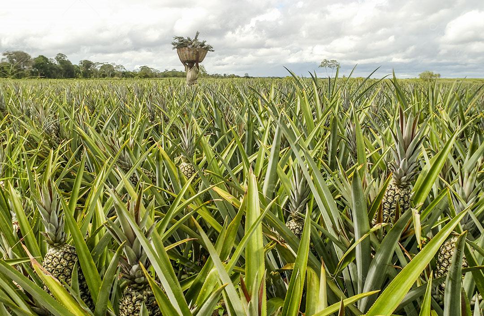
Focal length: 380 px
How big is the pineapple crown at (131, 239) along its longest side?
About 18.9 cm.

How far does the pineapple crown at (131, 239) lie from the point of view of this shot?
About 86.6 cm.

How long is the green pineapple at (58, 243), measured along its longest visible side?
About 35.8 cm.

